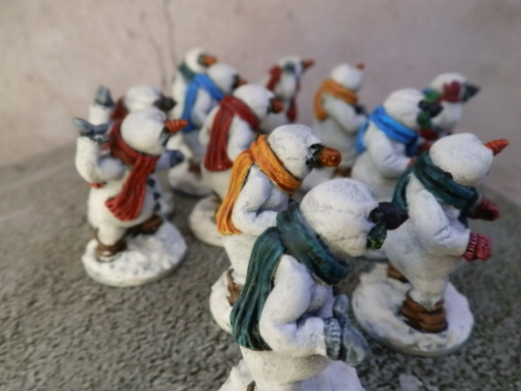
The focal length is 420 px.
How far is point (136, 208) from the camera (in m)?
0.10
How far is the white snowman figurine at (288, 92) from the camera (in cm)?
20.1
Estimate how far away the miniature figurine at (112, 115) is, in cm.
13.0
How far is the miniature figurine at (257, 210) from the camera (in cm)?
9.5
